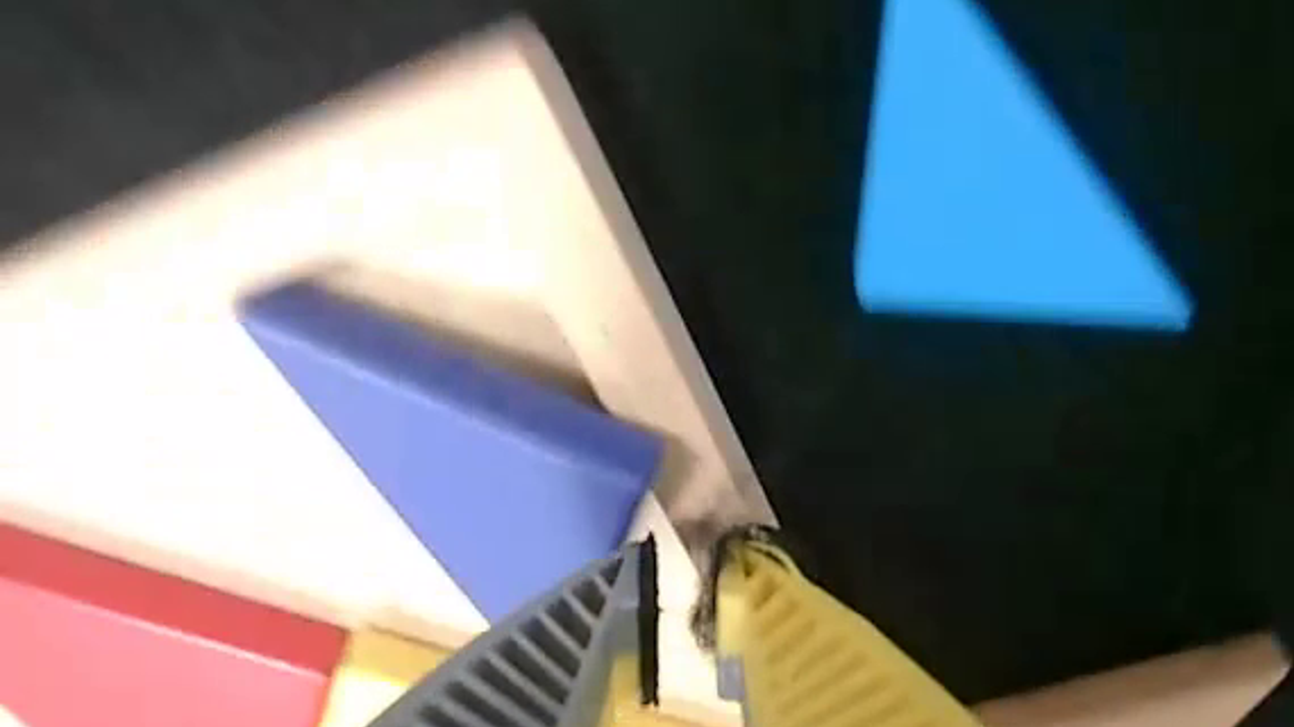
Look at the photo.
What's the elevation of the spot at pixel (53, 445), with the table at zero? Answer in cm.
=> Its height is 0 centimetres.
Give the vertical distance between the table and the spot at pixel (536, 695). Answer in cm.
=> Its height is 3 centimetres.
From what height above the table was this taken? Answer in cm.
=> The camera is at 10 centimetres.
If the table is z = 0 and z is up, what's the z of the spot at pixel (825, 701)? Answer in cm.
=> It's 3 centimetres up.
